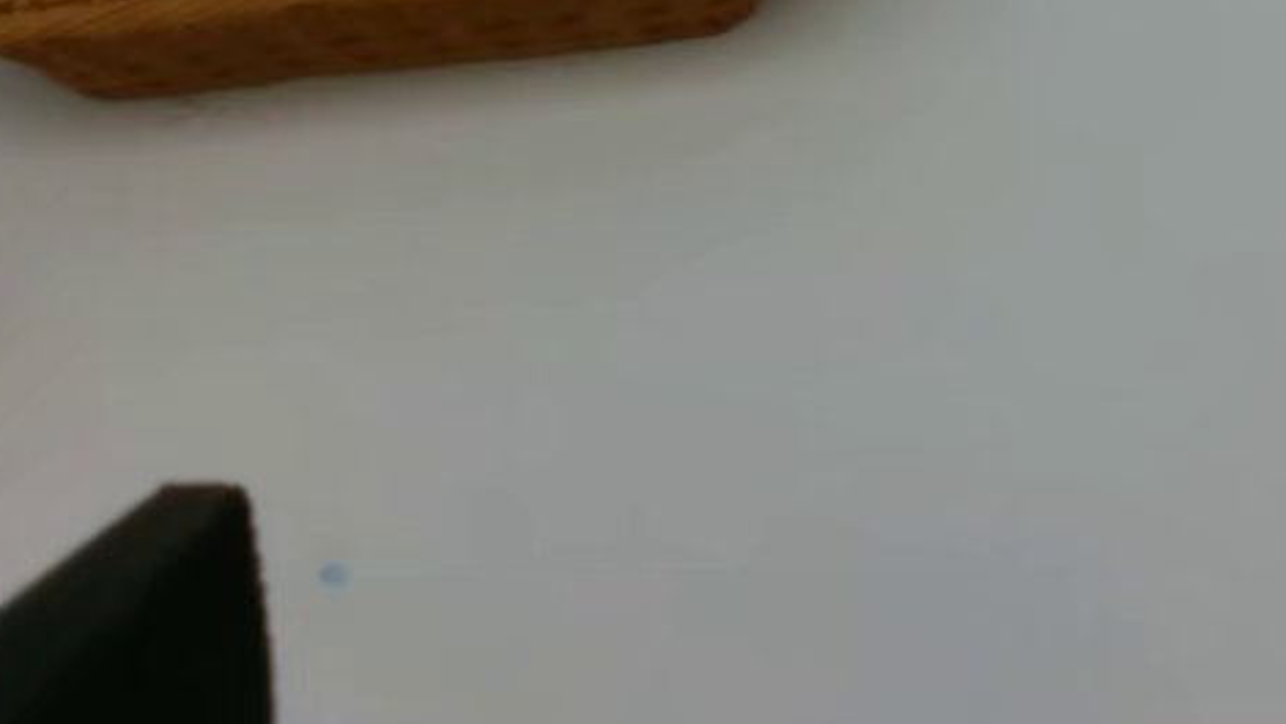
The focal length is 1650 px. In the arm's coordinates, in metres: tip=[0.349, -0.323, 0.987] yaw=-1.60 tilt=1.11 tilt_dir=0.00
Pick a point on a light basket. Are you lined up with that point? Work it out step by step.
Light basket: pixel (385, 1)
Where the gripper would land if lowered vertically: below the picture
Error right in the picture ~ -0.147 m
Error up in the picture ~ 0.317 m
Picture right, in the arm's axes = (cos(yaw), sin(yaw)) = (cos(-1.60), sin(-1.60)) = (-0.029, -1.000)
Picture up, in the arm's axes = (-sin(yaw), cos(yaw)) = (1.000, -0.029)
Move = error right * picture right + error up * picture up = -0.147 * (-0.029, -1.000) + 0.317 * (1.000, -0.029) = (0.321, 0.138) m
New position = tip + move = (0.349, -0.323) + (0.321, 0.138) = (0.670, -0.185) m
Length of the move = sqrt(0.321**2 + 0.138**2) = 0.349 m
Lined up (within 0.02 m)? 0.349 >= 0.02, so no
